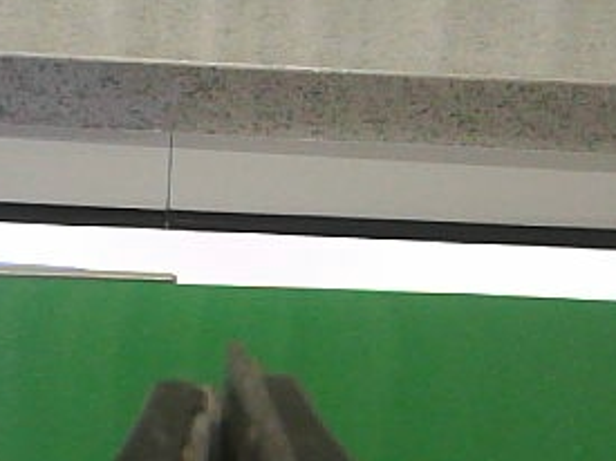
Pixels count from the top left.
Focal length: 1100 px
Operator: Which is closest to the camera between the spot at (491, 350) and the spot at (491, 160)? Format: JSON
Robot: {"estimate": "spot at (491, 350)"}
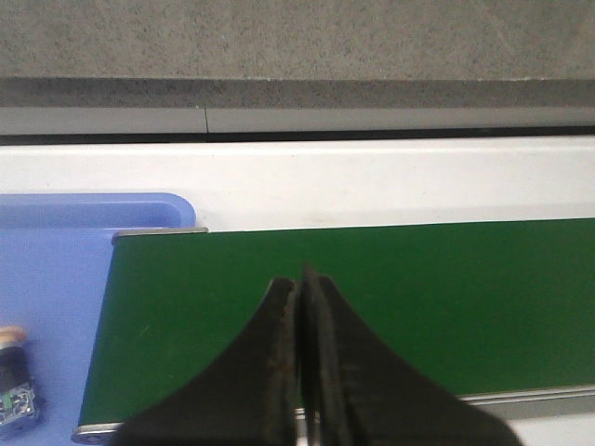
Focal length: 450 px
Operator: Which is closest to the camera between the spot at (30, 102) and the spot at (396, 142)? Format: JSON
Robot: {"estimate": "spot at (30, 102)"}
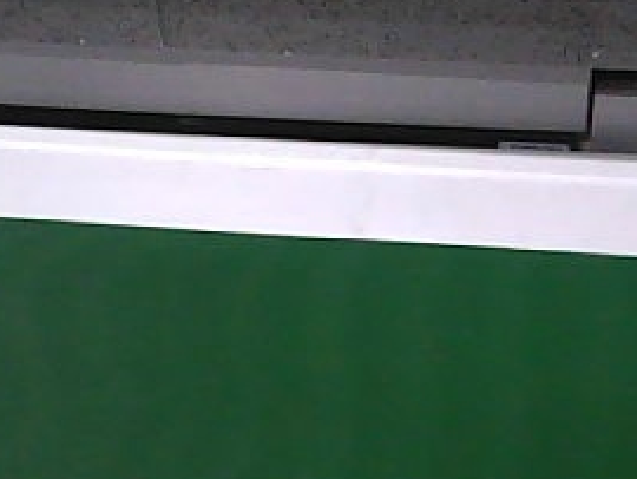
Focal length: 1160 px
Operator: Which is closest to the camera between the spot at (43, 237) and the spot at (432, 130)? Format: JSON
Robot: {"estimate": "spot at (43, 237)"}
